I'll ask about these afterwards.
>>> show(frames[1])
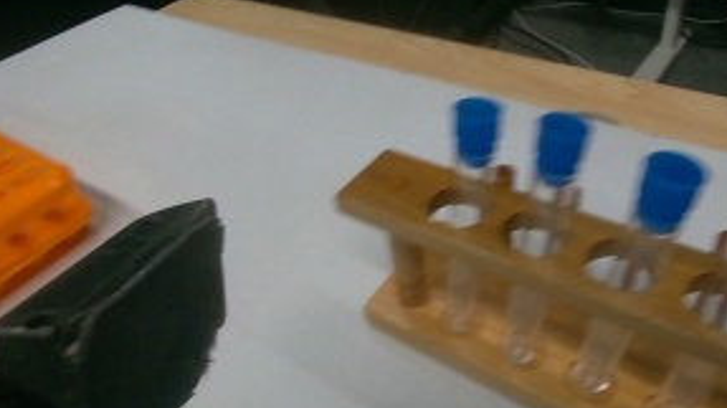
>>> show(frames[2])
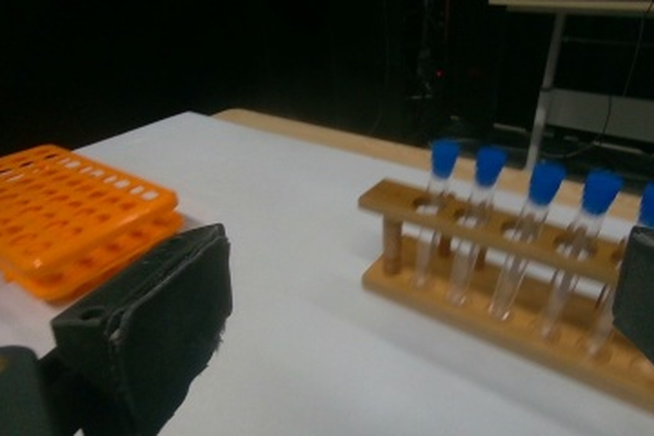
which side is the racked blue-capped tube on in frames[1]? right
